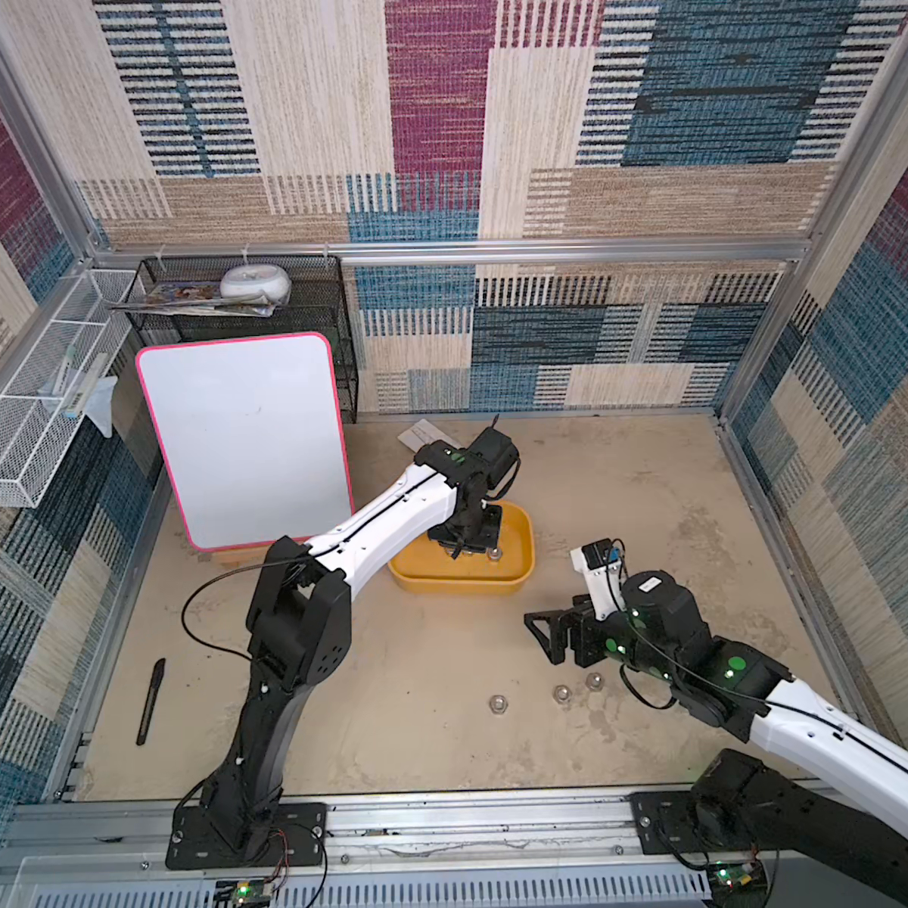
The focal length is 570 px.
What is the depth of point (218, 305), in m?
0.81
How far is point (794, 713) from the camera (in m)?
0.52
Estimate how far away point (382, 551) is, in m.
0.57
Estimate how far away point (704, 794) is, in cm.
67.0
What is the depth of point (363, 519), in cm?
58.7
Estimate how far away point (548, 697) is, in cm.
85.9
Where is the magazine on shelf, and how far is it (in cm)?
(185, 296), 93.4 cm
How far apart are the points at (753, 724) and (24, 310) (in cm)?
103.2
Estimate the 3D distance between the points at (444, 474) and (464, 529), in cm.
14.7
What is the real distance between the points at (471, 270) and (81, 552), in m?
0.80
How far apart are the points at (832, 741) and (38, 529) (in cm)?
98.4
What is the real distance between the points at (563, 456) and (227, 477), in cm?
64.1
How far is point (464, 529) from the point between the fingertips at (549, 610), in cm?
16.6
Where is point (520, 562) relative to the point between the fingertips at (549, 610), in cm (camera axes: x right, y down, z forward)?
-0.7, -3.3, 20.8
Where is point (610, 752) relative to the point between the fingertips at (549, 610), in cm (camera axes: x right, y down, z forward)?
9.1, 20.8, 2.4
